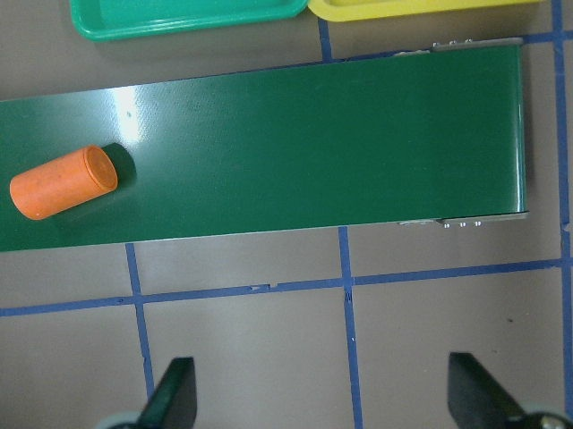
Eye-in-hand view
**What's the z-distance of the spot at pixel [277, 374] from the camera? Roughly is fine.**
The camera is 49 cm from the spot at pixel [277, 374].

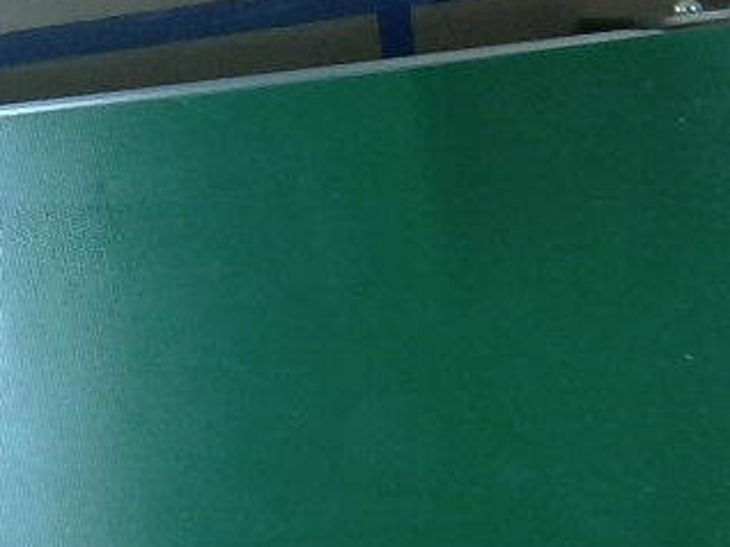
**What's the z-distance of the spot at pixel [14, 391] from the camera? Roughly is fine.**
The camera is 27 cm from the spot at pixel [14, 391].

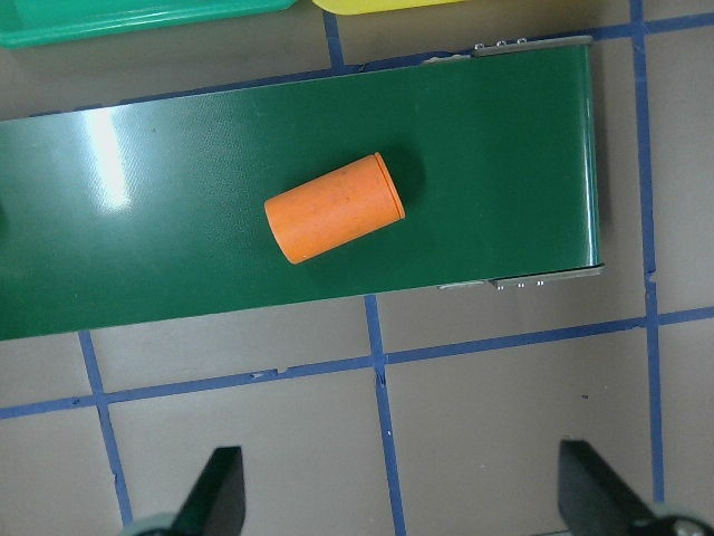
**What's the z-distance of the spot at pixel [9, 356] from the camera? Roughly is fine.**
The camera is 45 cm from the spot at pixel [9, 356].

